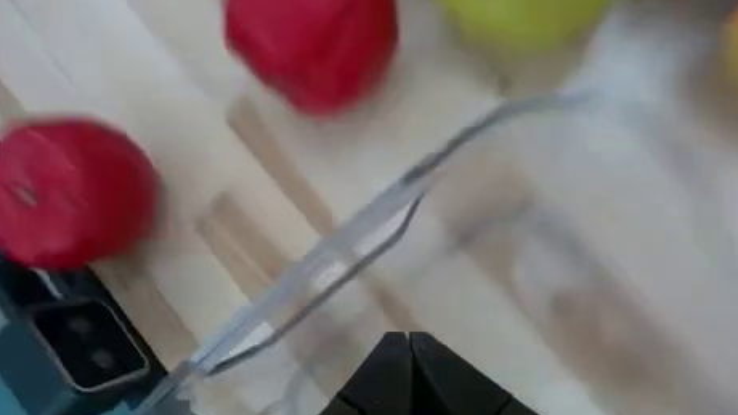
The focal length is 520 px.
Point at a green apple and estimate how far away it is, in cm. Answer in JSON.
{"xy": [520, 12], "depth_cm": 17.1}
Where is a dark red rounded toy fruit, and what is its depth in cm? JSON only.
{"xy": [63, 180], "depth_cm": 19.6}
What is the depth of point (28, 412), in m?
0.200
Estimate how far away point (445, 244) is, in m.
0.219
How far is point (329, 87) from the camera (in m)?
0.187
